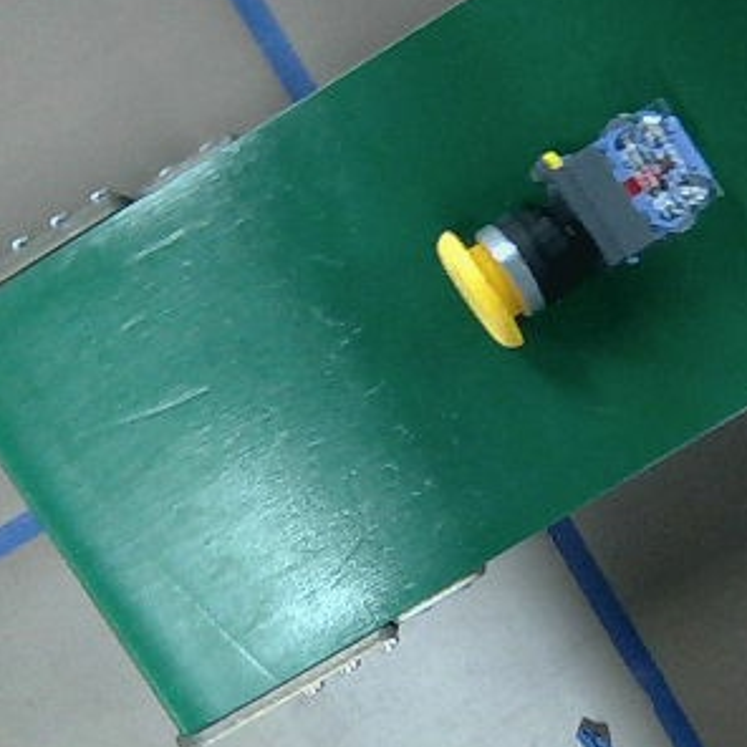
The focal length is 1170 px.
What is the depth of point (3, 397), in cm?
35.6
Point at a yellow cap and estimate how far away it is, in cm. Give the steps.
Position in the image: (490, 294)
Endpoints: (450, 233), (521, 340)
Size in the image = √((521 − 450)² + (340 − 233)²) = 128 px
Physical size ≈ 3.7 cm
Depth = focal length × physical size ÷ size in the image = 1170 × 3.7 ÷ 128 = 33.8 cm
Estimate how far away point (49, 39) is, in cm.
41.0
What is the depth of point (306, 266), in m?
0.35
